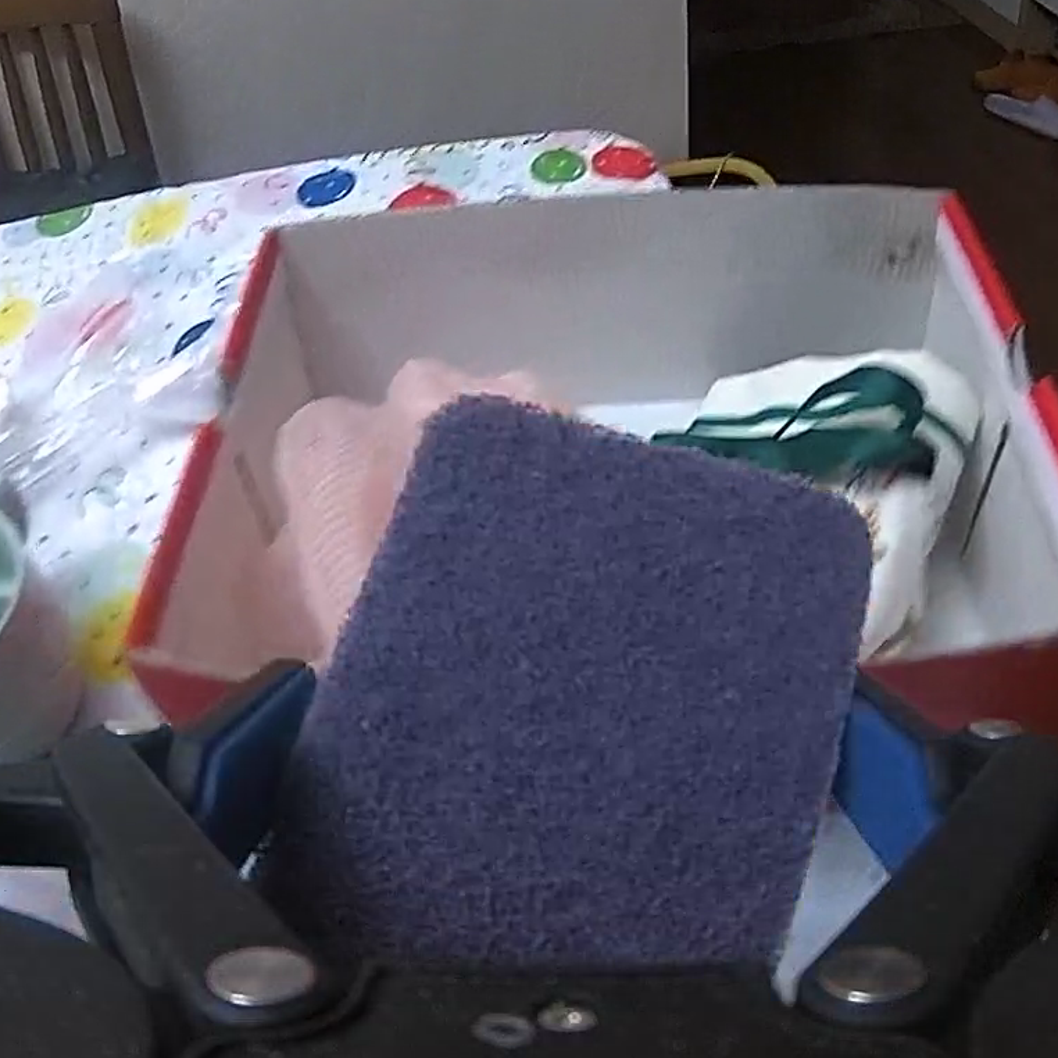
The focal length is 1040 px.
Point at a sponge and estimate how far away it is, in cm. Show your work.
Location: (581, 703)
Opposite edges: (334, 653), (829, 786)
Span in the image = √((829 − 334)² + (786 − 653)²) = 513 px
Actual span ≈ 6.2 cm
Depth = focal length × actual span / span in the image = 1040 × 6.2 / 513 = 12.6 cm
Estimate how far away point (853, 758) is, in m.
0.119
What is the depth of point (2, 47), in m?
1.073
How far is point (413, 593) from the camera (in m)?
0.125
